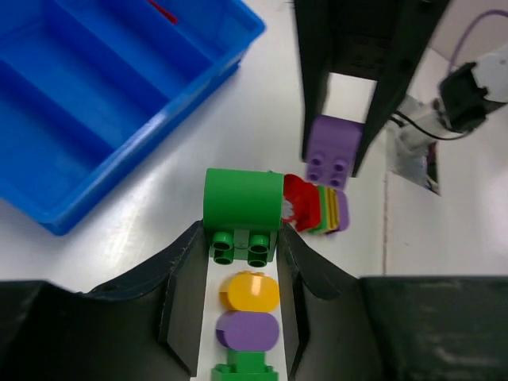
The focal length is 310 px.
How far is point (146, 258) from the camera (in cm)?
33.0
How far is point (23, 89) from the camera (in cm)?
29.8
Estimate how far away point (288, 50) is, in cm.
53.2
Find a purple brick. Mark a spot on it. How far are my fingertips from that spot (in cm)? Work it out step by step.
Where the fingertips would meet: at (242, 229), depth ≈ 14.9 cm
Purple brick: at (334, 139), depth ≈ 21.1 cm
Ahead = object depth − fingertip depth = 21.1 − 14.9 = 6.2 cm
Right of the fingertips ≈ 5.9 cm
Down from the fingertips ≈ -5.4 cm
Total distance = √(ahead² + right² + down²) = √(6.2² + 5.9² + (-5.4)²) = 10.1 cm
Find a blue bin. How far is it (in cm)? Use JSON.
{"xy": [101, 75], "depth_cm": 36.6}
